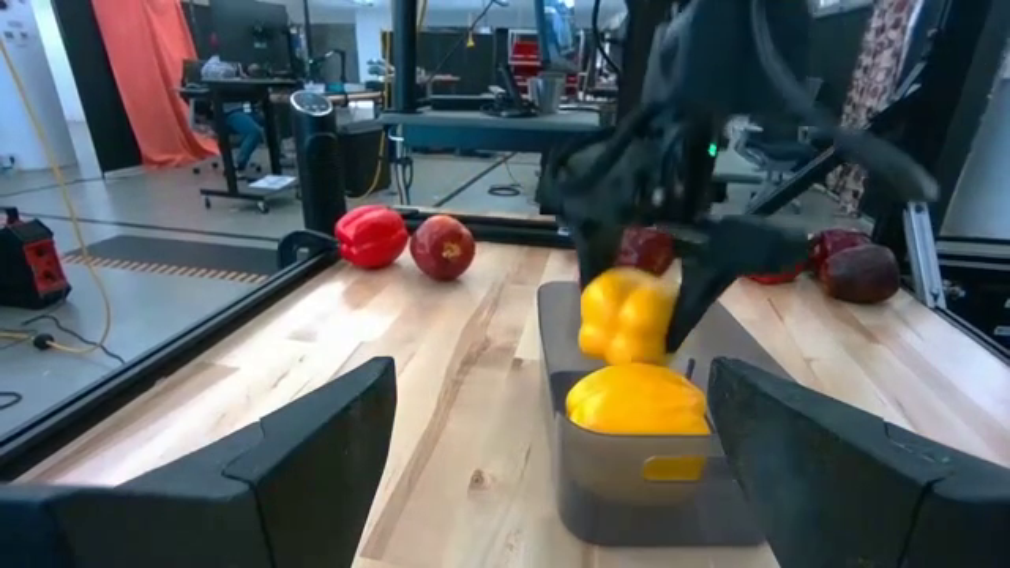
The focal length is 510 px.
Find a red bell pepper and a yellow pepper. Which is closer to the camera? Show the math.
Red bell pepper: pixel (373, 237), depth ≈ 63.8 cm
Yellow pepper: pixel (628, 298), depth ≈ 34.8 cm
Depths: 34.8 < 63.8
Closer to the camera: yellow pepper
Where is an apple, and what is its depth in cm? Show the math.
Location: (444, 246)
Edges: (420, 226), (464, 269)
Size in pixels = sqrt((464 - 420)^2 + (269 - 226)^2) = 62 px
Physical size ≈ 7.3 cm
Distance from the camera = focal length * physical size / size in pixels = 510 * 7.3 / 62 = 60.0 cm
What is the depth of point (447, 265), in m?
0.611
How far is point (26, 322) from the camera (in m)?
2.255
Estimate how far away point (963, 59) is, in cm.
57.6
